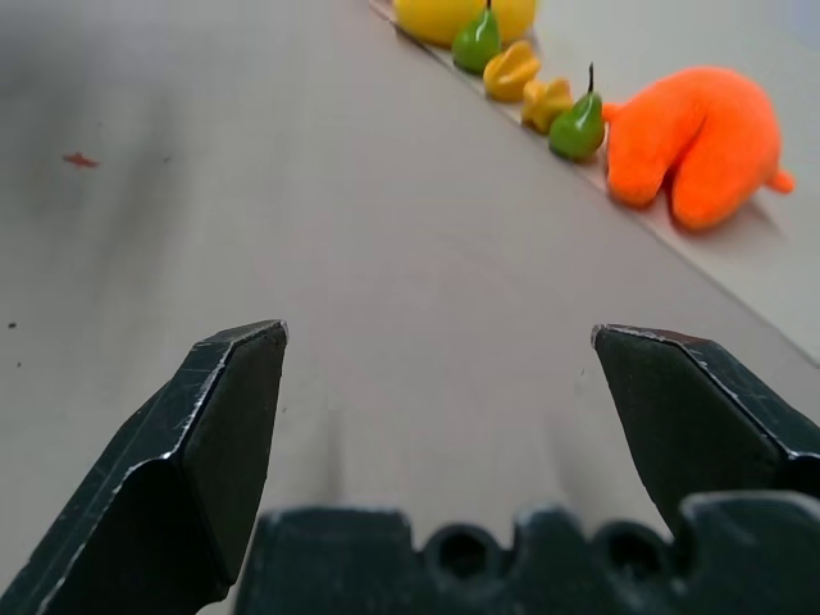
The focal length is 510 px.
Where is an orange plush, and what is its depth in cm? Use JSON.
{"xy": [692, 141], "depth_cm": 26.4}
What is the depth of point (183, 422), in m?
0.062
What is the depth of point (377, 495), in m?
0.151
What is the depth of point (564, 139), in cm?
28.2
